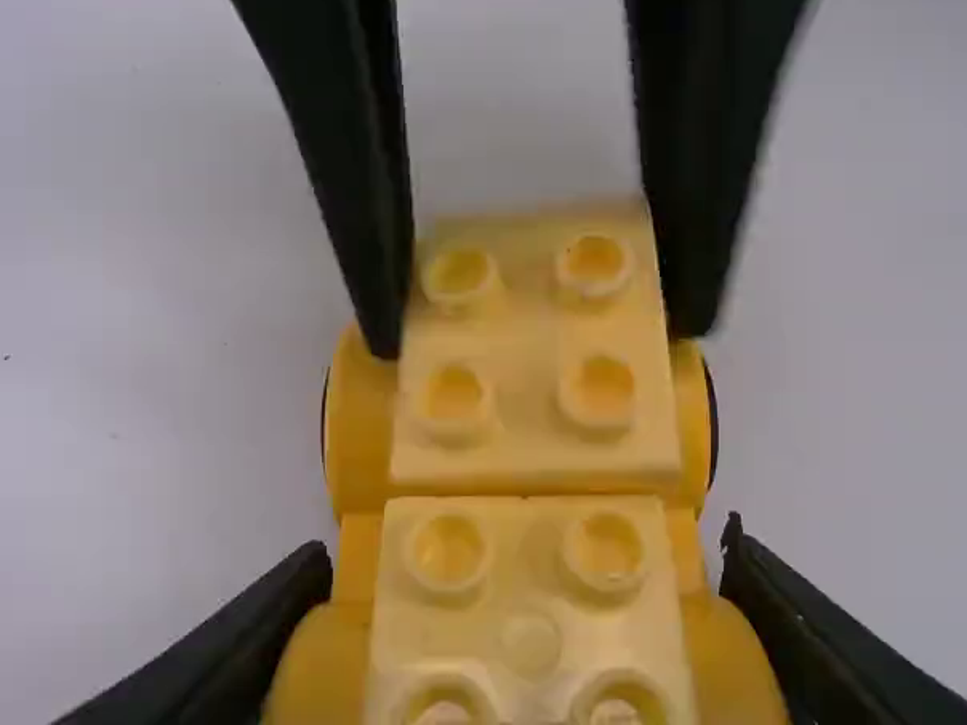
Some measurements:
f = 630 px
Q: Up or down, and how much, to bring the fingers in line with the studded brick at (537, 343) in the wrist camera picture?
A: The studded brick at (537, 343) is 4.0 cm up.
